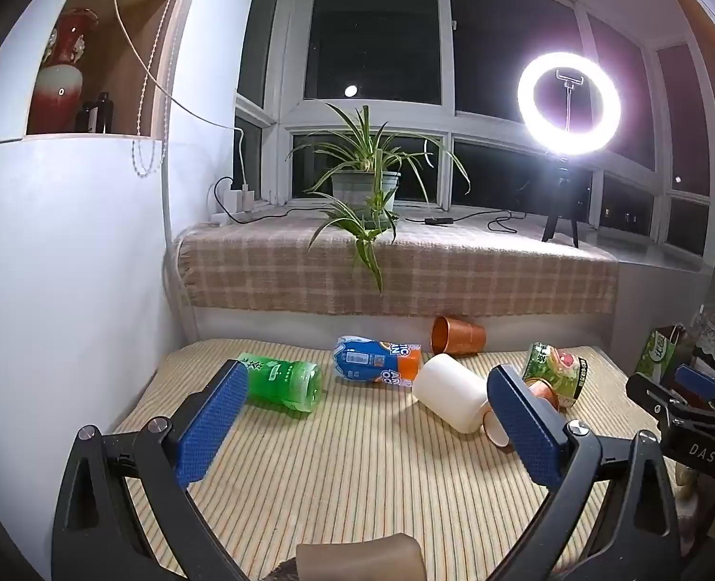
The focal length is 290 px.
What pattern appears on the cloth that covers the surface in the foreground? The cloth has a pattern of narrow stripes.
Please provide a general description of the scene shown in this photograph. Several colourful containers lie on a fabric-covered surface in front of a robotic gripper. Behind them is a window ledge holding a potted plant and a lit ring light. The windows are dark, which suggests that it is night.
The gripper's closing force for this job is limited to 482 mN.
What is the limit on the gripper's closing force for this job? 482 mN
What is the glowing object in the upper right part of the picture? A ring light
Which one's further back, the point at (601, 160) or the green cut bottle seen at (283, 380)? the point at (601, 160)
Distance of the plant seen at (364, 182) from the lens? Round it. 0.54 m
